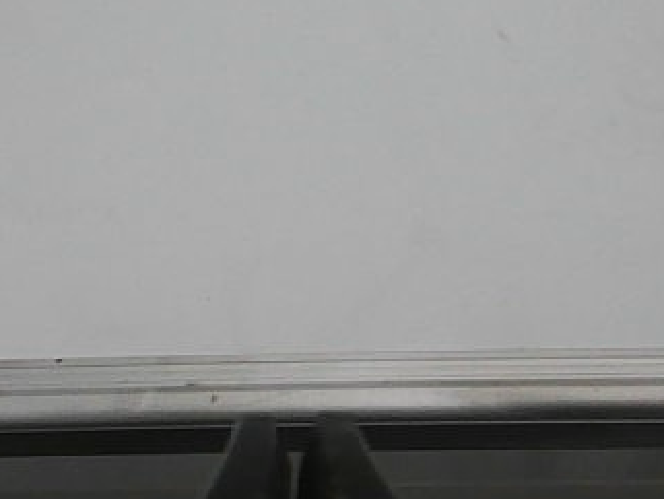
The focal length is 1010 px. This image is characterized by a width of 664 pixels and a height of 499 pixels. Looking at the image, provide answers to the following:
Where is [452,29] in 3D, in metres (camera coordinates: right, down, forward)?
(0.040, -0.073, 0.334)

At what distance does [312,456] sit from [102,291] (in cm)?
22.4

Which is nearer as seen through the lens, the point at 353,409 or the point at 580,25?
the point at 353,409

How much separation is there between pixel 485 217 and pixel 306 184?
58 millimetres

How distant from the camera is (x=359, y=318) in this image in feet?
1.040

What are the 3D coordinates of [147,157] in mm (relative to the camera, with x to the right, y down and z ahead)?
(-59, -29, 323)

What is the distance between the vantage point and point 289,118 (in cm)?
32.7

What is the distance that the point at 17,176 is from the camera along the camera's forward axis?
12.64 inches

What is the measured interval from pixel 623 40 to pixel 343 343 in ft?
0.444

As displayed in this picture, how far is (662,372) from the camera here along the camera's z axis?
0.317 metres

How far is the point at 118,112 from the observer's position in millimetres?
326

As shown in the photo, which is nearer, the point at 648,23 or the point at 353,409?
the point at 353,409

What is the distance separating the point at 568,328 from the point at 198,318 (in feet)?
0.375

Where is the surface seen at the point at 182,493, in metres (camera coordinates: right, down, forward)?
(-0.049, 0.080, 0.338)

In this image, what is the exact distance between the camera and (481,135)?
0.328 metres

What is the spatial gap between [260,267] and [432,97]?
0.078 m

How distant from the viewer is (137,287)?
316 mm

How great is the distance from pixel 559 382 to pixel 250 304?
3.82 inches

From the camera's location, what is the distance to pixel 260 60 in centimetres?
33.1

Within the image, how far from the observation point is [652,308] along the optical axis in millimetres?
321
